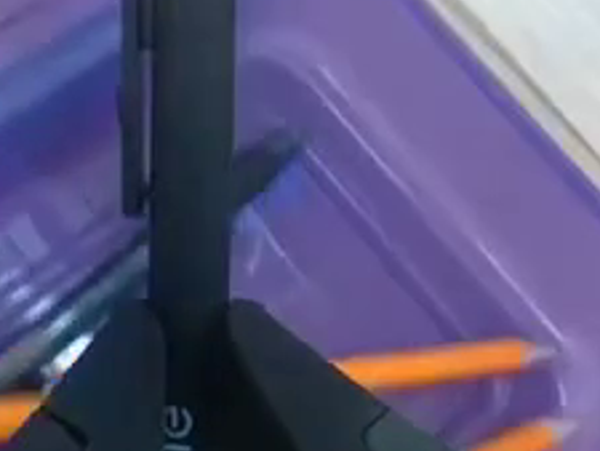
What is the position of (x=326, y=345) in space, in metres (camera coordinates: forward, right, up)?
(0.210, 0.005, -0.028)

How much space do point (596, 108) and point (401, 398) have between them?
111mm

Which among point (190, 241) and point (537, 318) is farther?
point (537, 318)

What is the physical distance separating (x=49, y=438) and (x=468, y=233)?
16.7cm

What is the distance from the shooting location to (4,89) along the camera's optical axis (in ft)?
0.52

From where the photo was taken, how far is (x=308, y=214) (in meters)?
0.22

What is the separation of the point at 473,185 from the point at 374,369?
0.05 metres

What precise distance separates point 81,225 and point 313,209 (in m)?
0.06

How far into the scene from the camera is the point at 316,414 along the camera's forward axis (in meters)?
0.08

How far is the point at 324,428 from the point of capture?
7.5cm

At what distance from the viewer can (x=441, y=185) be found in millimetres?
223

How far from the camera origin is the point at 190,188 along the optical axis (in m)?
0.10

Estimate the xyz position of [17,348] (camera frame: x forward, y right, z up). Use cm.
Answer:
(17.7, -6.0, -2.6)

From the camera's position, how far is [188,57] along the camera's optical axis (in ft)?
0.33

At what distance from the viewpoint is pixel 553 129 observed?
259 mm

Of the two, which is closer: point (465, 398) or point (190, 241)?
point (190, 241)

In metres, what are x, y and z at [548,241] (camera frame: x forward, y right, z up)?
(0.216, 0.054, -0.003)

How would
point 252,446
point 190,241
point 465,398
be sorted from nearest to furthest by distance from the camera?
point 252,446
point 190,241
point 465,398

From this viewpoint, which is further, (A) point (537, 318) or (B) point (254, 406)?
(A) point (537, 318)

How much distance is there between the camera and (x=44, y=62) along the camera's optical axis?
164 mm

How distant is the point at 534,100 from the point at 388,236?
6.8cm

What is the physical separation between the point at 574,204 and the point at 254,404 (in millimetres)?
145

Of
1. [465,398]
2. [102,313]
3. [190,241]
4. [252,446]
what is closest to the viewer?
[252,446]
